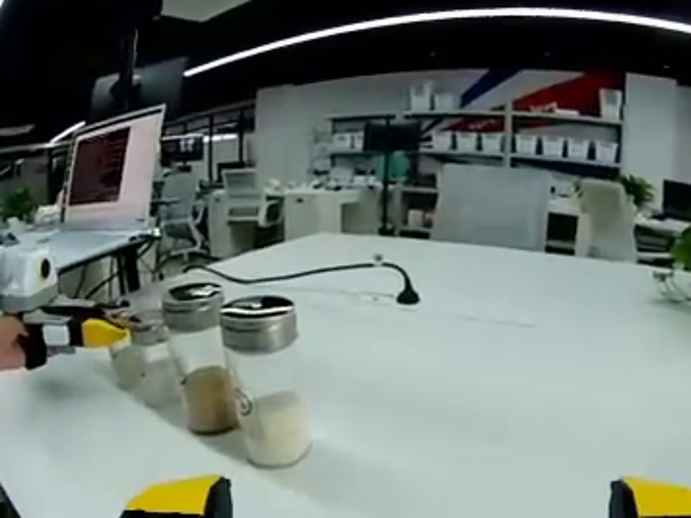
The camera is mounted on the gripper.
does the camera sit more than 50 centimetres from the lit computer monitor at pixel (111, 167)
yes
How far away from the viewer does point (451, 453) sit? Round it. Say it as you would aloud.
twenty-nine centimetres
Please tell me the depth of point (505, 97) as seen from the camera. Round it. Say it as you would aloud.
four hundred sixty-seven centimetres
